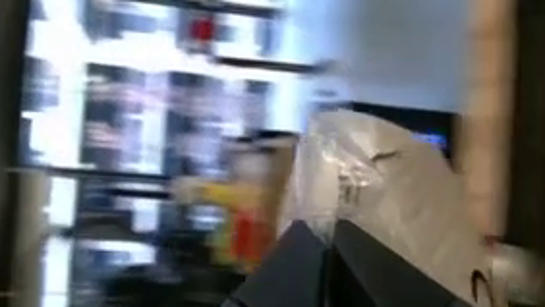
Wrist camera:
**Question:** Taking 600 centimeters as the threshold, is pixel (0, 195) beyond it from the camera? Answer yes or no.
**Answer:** no

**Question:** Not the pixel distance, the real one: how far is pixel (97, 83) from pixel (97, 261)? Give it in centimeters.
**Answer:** 124.0

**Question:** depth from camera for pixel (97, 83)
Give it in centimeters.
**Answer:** 440.4

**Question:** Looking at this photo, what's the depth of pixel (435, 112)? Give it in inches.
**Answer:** 91.6

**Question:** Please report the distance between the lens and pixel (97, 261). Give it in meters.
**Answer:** 4.386

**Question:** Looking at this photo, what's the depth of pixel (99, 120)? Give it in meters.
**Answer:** 4.418

